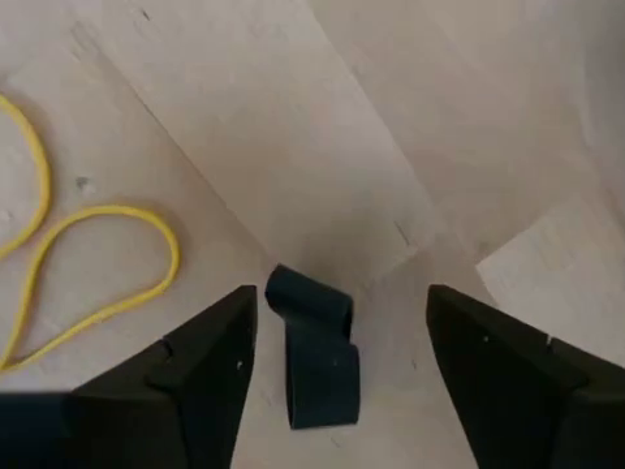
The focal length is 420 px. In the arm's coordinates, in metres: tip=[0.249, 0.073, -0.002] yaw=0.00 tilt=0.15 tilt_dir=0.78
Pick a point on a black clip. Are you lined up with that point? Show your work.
Black clip: pixel (314, 308)
Where the gripper would land: (349, 304)
Offset right in the image ≈ -0.010 m
Offset up in the image ≈ 0.003 m
Image right, in the arm's axes = (cos(yaw), sin(yaw)) = (cos(0.00), sin(0.00)) = (1.000, 0.000)
Image up, in the arm's axes = (-sin(yaw), cos(yaw)) = (0.000, 1.000)
Move = offset right × image right + offset up × image up = -0.010 × (1.000, 0.000) + 0.003 × (0.000, 1.000) = (-0.010, 0.003) m
Goal = tip + move = (0.249, 0.073) + (-0.010, 0.003) = (0.239, 0.076) m
Length of the move = √((-0.010)² + 0.003²) = 0.010 m
Lined up (within 0.02 m)? 0.010 < 0.02, so yes
